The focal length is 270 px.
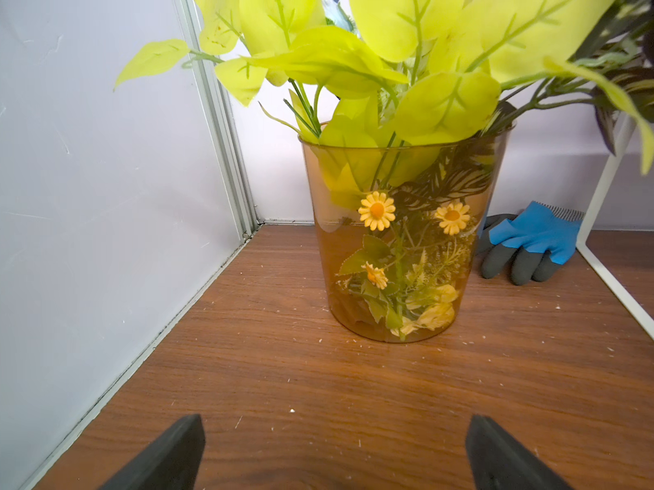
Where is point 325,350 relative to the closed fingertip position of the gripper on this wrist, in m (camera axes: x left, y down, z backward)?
(0.002, 0.038, -0.165)

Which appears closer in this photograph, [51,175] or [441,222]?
[441,222]

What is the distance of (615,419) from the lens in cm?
18.1

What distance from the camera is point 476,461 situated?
81mm

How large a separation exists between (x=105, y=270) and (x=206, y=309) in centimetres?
10.9

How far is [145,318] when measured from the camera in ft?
1.08

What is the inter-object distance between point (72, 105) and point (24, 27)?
0.178ft

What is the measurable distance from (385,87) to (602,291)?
319mm

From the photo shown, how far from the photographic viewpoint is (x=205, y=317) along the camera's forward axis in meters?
0.32

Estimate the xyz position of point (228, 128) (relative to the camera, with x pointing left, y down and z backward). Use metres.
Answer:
(0.162, -0.177, -0.466)

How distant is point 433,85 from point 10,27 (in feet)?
1.08

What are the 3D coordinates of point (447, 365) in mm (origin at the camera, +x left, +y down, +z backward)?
(-103, 97, -229)

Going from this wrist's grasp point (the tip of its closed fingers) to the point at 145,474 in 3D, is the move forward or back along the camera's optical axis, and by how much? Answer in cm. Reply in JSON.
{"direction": "back", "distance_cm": 3.0}

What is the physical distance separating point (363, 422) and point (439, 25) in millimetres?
224

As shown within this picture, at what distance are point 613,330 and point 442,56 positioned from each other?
282 mm

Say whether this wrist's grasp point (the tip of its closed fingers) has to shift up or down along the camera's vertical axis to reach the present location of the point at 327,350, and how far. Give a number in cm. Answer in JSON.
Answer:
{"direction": "down", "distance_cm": 3.8}

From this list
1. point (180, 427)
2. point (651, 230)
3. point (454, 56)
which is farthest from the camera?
point (651, 230)

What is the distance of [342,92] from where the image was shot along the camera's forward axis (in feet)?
0.53

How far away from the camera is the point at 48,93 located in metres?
0.25

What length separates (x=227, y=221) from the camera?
0.49 meters

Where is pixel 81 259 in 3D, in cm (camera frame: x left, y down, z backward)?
(24.3, 1.4, -27.3)

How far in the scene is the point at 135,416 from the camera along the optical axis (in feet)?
0.72

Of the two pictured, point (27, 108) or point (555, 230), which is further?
point (555, 230)

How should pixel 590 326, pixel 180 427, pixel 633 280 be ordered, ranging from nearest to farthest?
pixel 180 427
pixel 590 326
pixel 633 280

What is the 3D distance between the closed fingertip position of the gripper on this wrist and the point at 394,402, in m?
0.14

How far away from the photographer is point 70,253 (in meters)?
0.26

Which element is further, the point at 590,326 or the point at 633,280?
the point at 633,280
